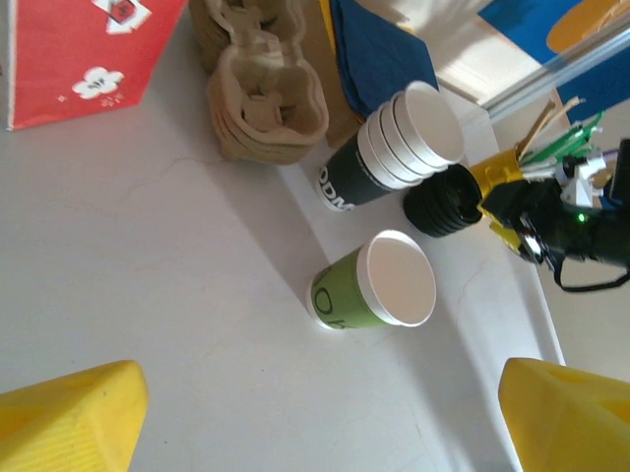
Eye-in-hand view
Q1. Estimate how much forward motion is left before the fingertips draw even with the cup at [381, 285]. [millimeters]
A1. 206mm ahead.

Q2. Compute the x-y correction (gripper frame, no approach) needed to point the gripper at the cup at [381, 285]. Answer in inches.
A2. Shift 2.1in to the right and 4.2in down.

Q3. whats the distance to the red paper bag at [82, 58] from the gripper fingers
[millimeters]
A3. Estimated at 276mm.

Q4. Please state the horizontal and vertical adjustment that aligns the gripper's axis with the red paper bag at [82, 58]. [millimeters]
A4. Move 161mm to the left and 68mm up.

